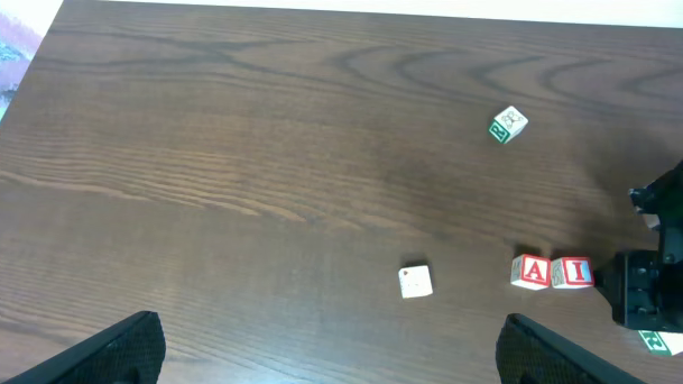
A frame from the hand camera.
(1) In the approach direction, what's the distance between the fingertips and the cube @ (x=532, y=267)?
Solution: 9.9 in
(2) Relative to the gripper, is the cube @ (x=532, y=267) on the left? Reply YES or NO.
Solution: NO
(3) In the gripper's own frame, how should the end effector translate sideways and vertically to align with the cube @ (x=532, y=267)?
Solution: right: 8.8 in and down: 6.5 in
